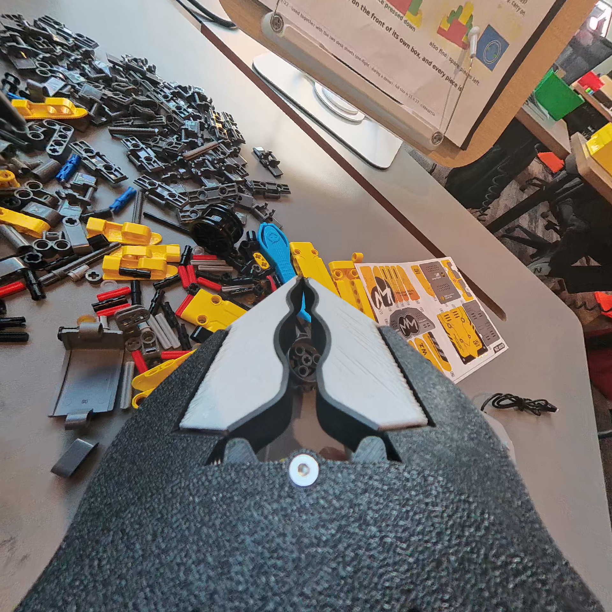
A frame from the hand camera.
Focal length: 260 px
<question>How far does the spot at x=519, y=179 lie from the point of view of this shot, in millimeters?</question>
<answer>Relative to the camera, the spot at x=519, y=179 sits at a depth of 3009mm.</answer>
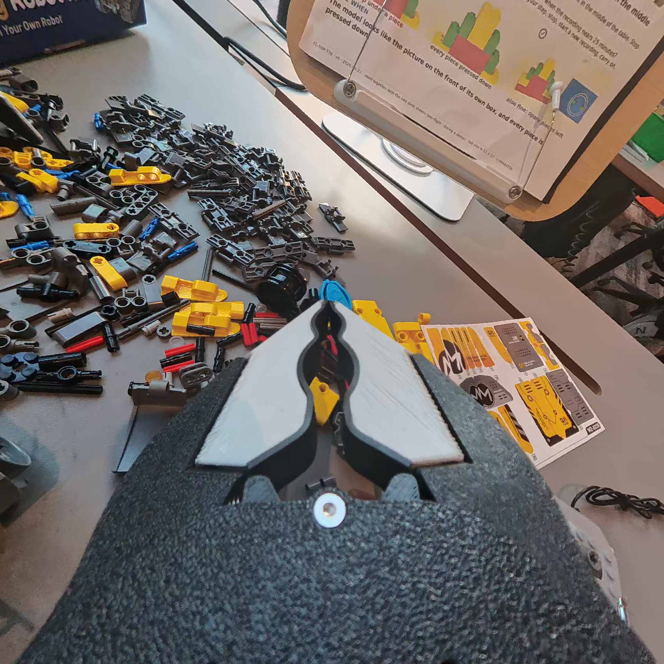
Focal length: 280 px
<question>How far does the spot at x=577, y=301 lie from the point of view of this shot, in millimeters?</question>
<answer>Relative to the camera, the spot at x=577, y=301 sits at a depth of 385mm.</answer>
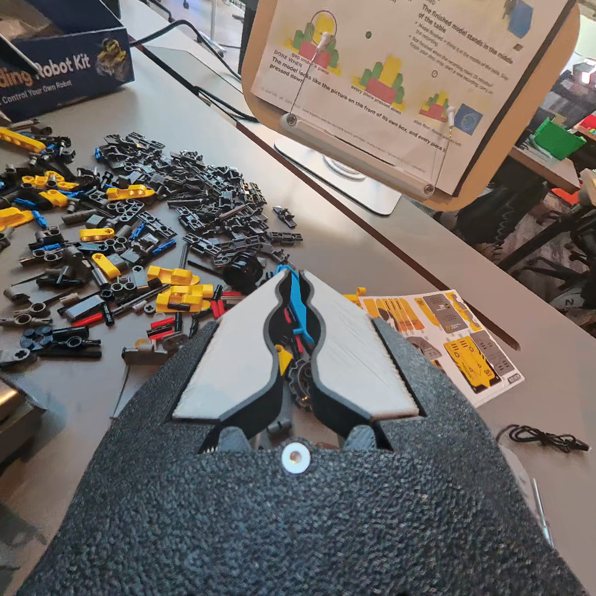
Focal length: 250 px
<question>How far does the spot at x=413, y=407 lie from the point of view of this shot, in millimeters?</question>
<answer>Relative to the camera, the spot at x=413, y=407 sits at a depth of 66mm.</answer>
